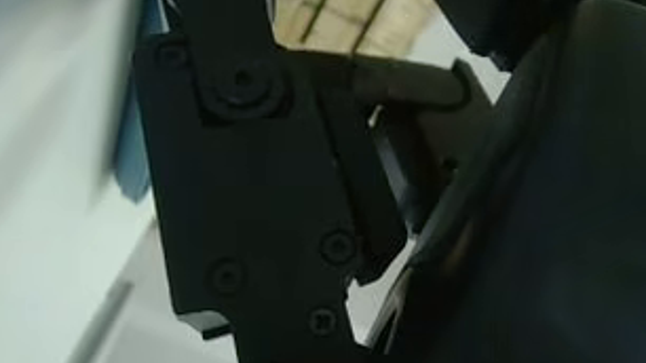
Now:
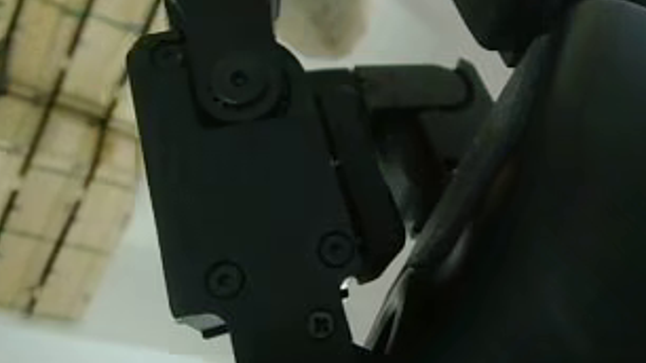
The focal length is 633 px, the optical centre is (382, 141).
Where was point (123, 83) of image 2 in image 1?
hidden
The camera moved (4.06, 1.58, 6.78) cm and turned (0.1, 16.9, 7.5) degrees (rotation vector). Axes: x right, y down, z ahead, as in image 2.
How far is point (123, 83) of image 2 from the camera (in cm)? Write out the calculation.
Same point in image 1: hidden, so can't triangulate
Depth by eye: about 344.3 cm
